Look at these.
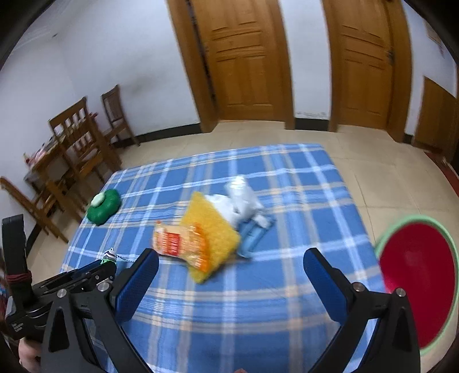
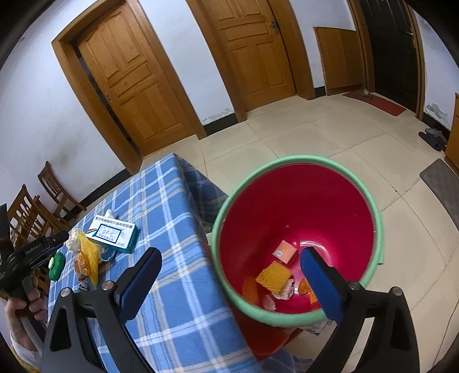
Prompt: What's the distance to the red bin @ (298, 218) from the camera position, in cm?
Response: 37.5

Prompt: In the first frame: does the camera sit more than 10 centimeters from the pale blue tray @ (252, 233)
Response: yes

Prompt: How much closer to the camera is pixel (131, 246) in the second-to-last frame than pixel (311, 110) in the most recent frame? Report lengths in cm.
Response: 123.4

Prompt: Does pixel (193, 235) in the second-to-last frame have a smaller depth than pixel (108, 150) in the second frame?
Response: yes

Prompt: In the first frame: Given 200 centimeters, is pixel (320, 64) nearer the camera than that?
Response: yes

